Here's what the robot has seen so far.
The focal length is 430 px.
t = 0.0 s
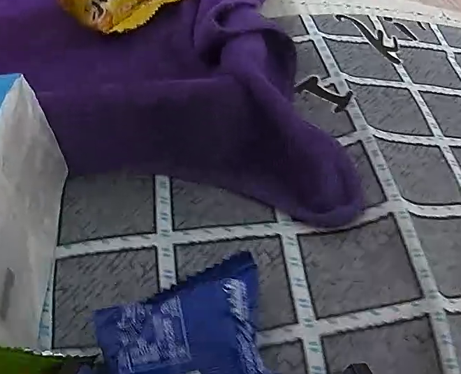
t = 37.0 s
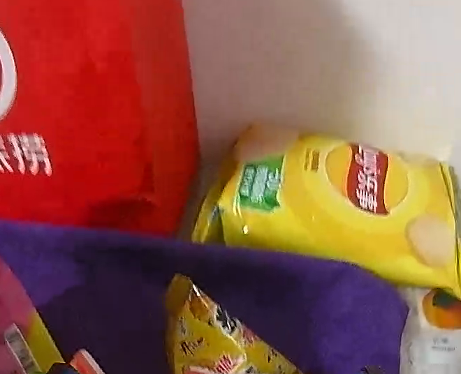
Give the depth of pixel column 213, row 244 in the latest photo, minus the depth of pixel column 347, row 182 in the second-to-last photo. 11.5 cm.
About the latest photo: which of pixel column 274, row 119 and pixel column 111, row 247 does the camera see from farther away Pixel column 274, row 119.
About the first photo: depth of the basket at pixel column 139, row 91 Roughly 14.3 cm.
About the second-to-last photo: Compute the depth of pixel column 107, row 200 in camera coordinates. Roughly 15.7 cm.
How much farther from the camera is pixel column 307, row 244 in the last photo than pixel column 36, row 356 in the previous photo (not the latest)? 15.9 cm.
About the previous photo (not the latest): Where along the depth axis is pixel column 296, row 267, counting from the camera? Roughly 14.0 cm.
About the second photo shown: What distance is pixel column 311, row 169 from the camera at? Roughly 28.6 cm.
